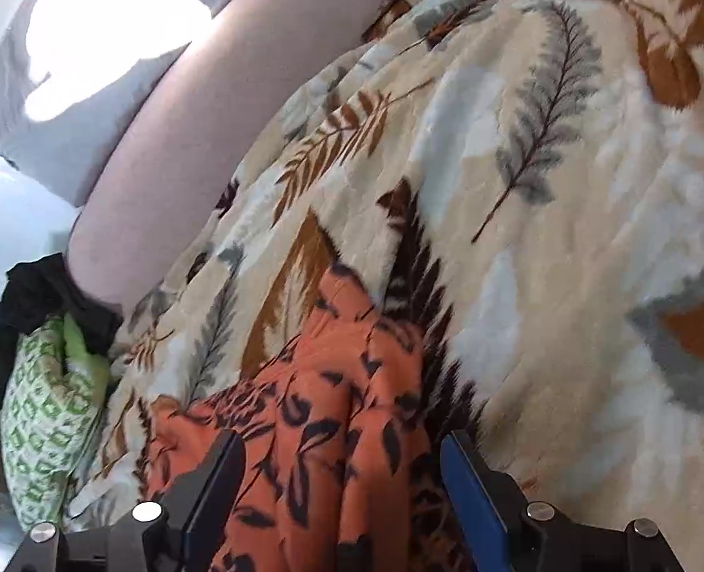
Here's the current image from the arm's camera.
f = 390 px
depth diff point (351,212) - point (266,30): -105 mm
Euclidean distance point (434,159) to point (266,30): 331 mm
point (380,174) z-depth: 296 mm
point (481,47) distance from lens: 273 mm
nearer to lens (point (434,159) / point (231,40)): point (434,159)
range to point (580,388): 134 mm
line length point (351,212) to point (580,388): 216 mm
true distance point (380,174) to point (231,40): 322 mm
